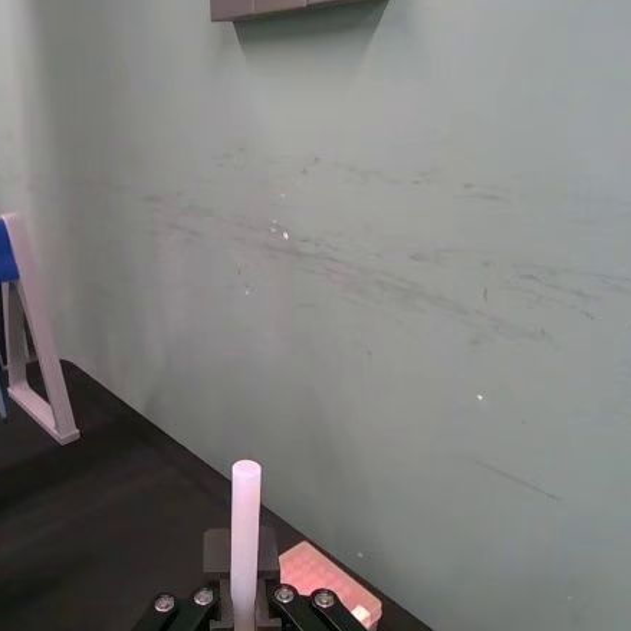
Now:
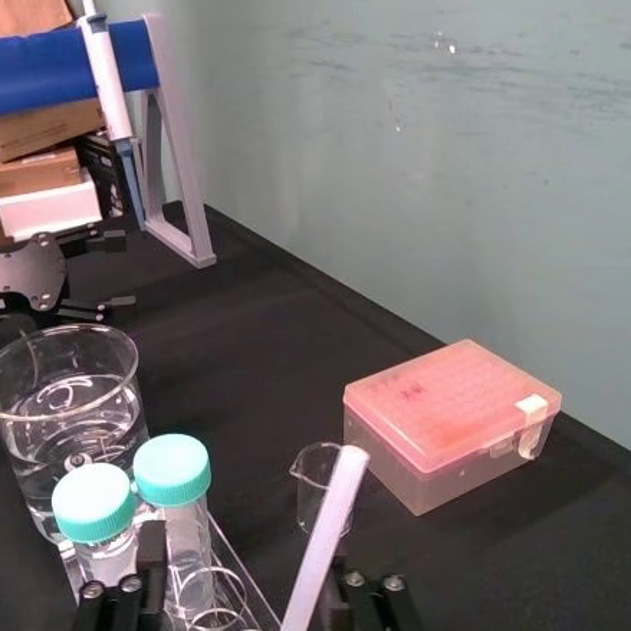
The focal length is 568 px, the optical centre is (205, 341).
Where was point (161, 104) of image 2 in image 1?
[21, 293]
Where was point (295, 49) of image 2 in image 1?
[154, 212]
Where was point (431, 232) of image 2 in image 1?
[282, 384]
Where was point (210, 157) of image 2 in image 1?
[79, 292]
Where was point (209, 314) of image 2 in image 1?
[71, 502]
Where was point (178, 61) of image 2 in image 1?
[46, 202]
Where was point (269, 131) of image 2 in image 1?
[134, 278]
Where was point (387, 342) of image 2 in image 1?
hidden
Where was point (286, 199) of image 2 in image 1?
[153, 339]
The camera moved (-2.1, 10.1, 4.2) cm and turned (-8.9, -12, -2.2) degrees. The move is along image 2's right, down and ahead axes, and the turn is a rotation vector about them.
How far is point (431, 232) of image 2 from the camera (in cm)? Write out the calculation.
In image 1: (282, 384)
Lens distortion: small
Without the rotation = (282, 384) rotated by (8.9, 12, 2.2) degrees = (409, 301)
Disparity in y = 301 - 232 = 69 px
Pixels from centre = 301 - 341 = -40 px
Depth = (focal length * move down - pixels from centre * move ahead) / disparity = (568 * 10.1 - (-40) * 4.2) / 69 = (5736.8 - (-168)) / 69 = 5904.8 / 69 = 85.6 cm
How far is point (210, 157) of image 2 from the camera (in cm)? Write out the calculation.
In image 1: (79, 292)
Lens distortion: small
Without the rotation = (79, 292) rotated by (8.9, 12, 2.2) degrees = (202, 201)
Disparity in y = 201 - 157 = 44 px
Pixels from centre = 201 - 341 = -140 px
Depth = (focal length * move down - pixels from centre * move ahead) / disparity = (568 * 10.1 - (-140) * 4.2) / 44 = (5736.8 - (-588)) / 44 = 6324.8 / 44 = 143.7 cm
